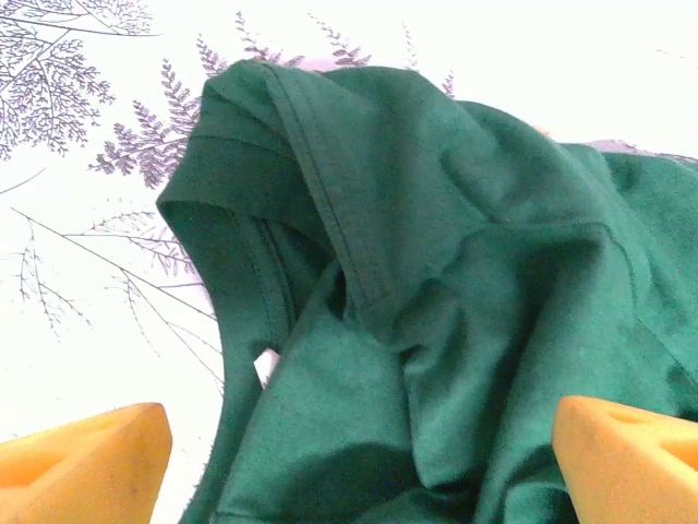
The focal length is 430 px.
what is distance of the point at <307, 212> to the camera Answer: around 16.2 centimetres
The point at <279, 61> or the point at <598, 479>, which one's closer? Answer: the point at <598, 479>
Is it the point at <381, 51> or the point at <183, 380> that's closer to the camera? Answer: the point at <183, 380>
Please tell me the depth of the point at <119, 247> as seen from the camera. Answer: around 16.3 centimetres
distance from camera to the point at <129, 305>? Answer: around 16.2 centimetres
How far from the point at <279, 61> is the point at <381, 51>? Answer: around 4.5 centimetres
